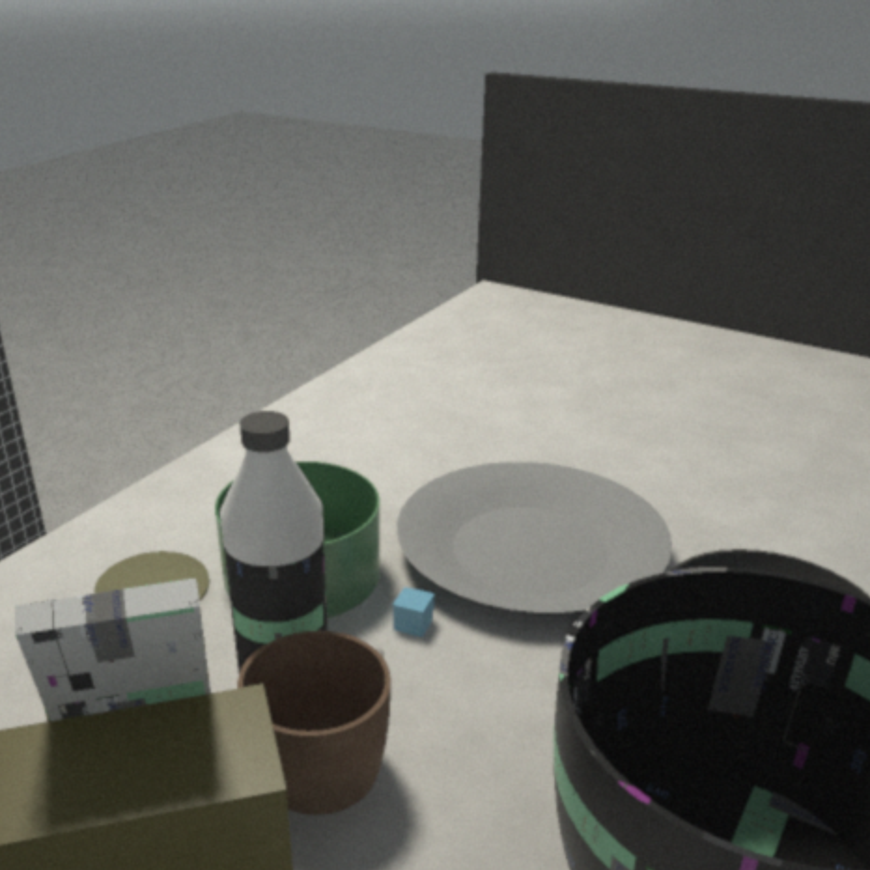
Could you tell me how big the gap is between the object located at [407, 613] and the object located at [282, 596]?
about 0.064 meters
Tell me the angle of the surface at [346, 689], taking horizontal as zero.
about 83°
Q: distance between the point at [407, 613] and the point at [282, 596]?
about 0.142 meters
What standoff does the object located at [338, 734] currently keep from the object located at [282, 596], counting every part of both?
about 0.009 meters
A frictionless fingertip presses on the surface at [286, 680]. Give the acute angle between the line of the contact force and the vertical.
about 85°
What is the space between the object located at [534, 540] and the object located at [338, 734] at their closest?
about 0.136 meters
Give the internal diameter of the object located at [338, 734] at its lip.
about 0.086 meters
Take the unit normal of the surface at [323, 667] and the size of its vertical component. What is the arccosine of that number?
about 86°
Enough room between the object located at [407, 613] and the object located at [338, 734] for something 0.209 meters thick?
no
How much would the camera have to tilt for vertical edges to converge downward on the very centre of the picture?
about 62°
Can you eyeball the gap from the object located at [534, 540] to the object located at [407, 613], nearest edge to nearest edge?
about 0.011 meters
